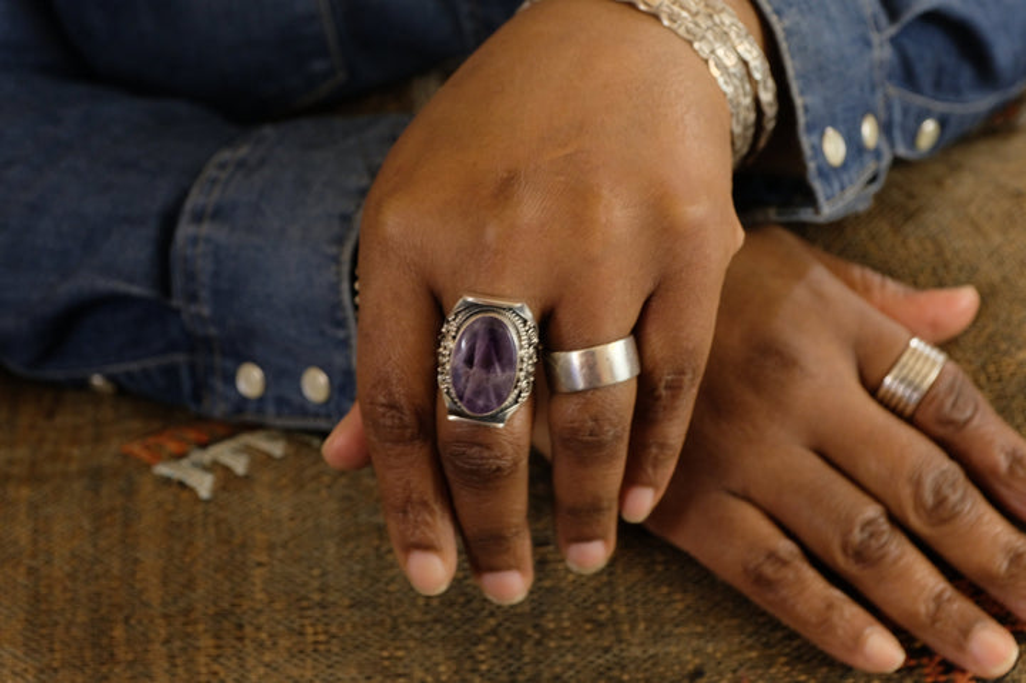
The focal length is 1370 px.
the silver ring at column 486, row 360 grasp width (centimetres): 2.3
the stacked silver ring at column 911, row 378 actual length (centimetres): 2.2
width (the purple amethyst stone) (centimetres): 1.5
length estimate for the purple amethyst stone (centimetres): 2.3
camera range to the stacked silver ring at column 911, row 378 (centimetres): 38.5
